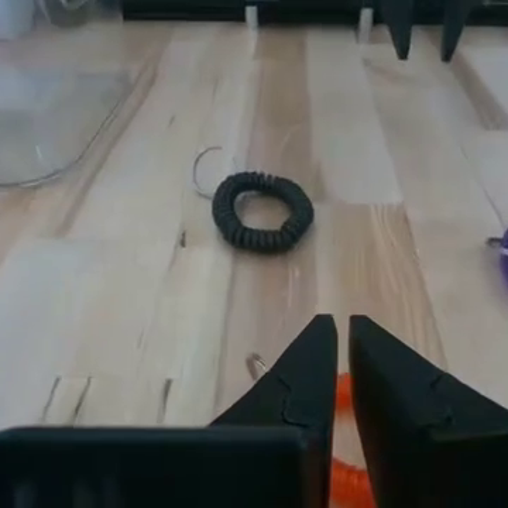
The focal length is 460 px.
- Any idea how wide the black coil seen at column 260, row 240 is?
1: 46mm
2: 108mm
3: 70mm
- 1
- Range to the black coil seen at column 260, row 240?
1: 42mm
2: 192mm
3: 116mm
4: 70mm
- 2
